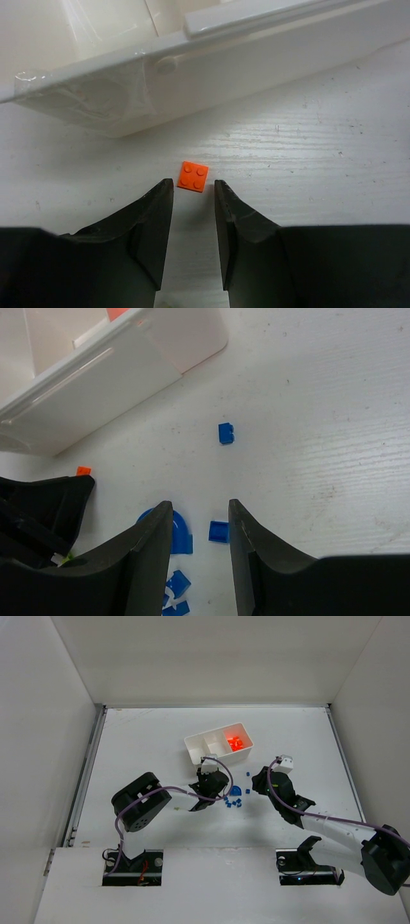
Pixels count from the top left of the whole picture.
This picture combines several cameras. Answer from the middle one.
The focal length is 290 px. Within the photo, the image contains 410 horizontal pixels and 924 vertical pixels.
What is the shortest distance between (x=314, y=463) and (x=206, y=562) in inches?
4.53

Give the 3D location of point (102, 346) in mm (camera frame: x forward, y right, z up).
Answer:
(208, -72, 82)

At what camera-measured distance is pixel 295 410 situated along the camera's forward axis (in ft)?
0.759

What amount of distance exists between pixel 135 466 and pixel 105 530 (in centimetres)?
7.0

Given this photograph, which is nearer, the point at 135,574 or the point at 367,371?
the point at 135,574

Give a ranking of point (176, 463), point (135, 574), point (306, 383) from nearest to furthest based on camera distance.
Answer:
point (135, 574)
point (306, 383)
point (176, 463)

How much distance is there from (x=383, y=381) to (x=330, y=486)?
86mm

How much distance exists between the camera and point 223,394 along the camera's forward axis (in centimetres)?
26.0

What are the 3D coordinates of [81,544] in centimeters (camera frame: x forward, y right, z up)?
(28.9, -12.3, -8.2)

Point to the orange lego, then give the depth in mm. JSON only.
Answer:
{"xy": [85, 470], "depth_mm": 304}

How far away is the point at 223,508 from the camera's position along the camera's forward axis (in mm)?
238

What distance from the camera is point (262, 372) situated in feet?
0.819

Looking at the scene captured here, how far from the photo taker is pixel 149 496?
0.269 metres

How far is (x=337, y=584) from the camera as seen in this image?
0.031m

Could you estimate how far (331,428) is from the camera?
8.56 inches

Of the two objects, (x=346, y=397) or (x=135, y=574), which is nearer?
(x=135, y=574)

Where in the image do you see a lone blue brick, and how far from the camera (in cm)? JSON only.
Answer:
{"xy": [225, 433], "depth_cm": 24.4}

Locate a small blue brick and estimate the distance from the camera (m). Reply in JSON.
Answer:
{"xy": [218, 531], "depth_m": 0.228}

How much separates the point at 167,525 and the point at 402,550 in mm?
158

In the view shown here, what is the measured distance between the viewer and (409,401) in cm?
20.0
